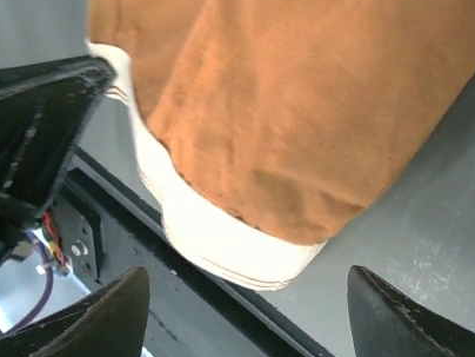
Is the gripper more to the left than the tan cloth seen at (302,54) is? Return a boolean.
True
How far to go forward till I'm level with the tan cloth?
About 3.6 cm, forward only.
